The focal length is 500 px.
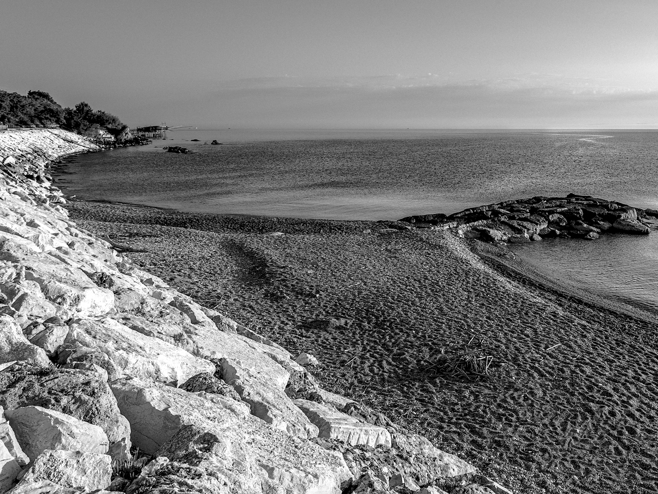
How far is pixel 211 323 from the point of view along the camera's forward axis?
31.1 ft

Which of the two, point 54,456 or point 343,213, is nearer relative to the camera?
point 54,456

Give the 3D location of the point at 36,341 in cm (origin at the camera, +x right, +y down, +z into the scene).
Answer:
(-308, 100, 556)

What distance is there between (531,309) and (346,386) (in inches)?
283

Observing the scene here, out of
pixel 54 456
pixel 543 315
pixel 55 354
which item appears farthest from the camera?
pixel 543 315

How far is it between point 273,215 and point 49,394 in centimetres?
2774

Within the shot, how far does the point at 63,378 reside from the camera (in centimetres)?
472

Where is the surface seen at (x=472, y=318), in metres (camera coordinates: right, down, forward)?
(3.85, 1.91, 13.00)

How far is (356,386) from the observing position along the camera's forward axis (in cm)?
948

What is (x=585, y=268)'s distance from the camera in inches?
808

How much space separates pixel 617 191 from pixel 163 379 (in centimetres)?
4712

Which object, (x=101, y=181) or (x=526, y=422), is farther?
(x=101, y=181)

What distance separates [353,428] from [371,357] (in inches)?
195

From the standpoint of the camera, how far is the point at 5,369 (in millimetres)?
4850

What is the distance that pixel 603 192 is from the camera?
42585mm

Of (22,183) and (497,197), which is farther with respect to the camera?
(497,197)

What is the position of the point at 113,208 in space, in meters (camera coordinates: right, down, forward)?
(-13.04, -2.32, 31.52)

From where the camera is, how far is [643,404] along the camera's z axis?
9.03 meters

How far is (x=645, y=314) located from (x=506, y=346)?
693cm

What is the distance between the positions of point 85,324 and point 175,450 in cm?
265

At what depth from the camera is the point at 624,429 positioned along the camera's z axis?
8190 millimetres

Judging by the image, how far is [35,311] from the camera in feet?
21.4

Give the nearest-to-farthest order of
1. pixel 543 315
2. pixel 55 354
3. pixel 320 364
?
pixel 55 354, pixel 320 364, pixel 543 315
